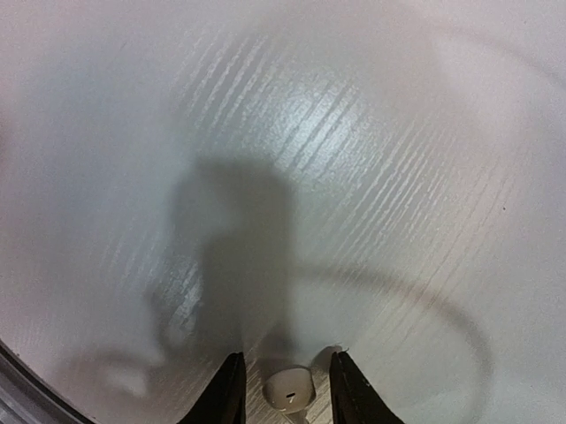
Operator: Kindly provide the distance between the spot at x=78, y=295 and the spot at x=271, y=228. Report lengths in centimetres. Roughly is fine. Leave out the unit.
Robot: 8
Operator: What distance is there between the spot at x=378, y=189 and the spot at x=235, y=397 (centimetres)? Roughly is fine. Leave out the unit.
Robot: 8
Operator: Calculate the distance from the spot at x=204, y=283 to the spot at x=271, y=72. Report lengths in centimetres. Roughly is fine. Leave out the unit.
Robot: 7
